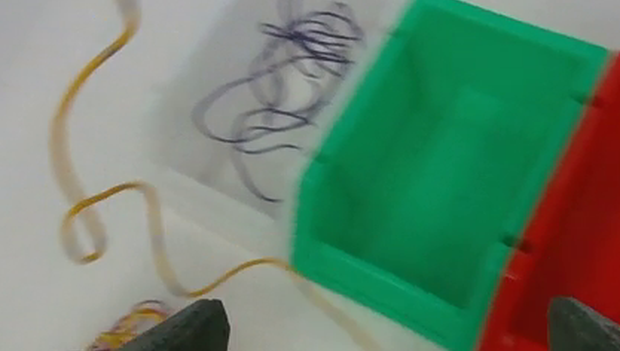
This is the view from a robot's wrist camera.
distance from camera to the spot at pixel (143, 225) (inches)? 18.4 in
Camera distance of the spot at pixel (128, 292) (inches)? 17.6 in
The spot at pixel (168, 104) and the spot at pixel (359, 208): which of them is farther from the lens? The spot at pixel (168, 104)
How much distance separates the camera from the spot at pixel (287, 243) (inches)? 15.4 in
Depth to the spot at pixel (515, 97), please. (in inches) 16.2 in
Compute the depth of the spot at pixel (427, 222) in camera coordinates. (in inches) 16.0 in
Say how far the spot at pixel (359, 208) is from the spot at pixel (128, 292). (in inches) 6.6 in
